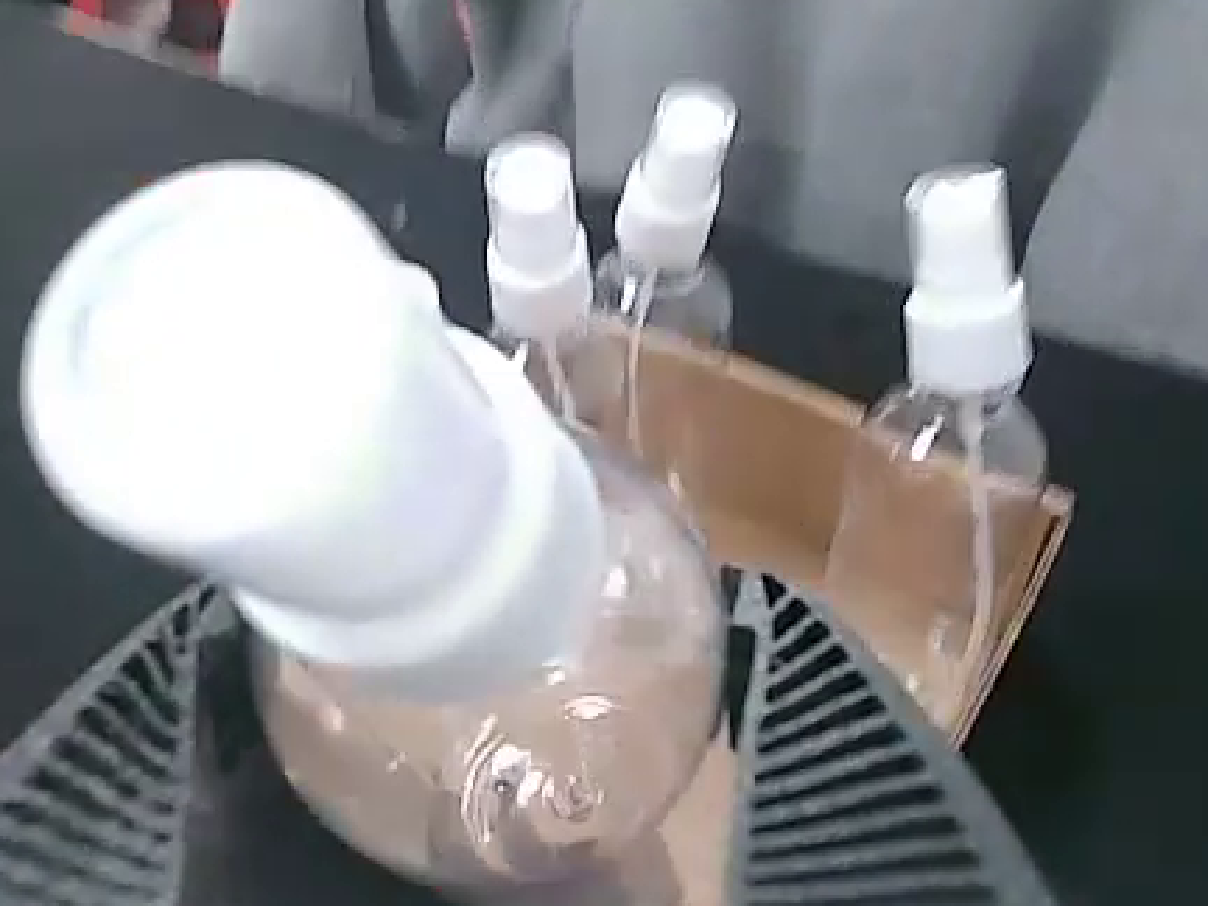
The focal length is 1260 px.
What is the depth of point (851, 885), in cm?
8.9
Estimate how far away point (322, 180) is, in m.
0.52
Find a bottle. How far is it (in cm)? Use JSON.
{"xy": [943, 490], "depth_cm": 28.4}
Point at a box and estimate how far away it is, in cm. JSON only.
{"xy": [770, 434], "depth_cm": 36.9}
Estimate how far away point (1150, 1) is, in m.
0.53
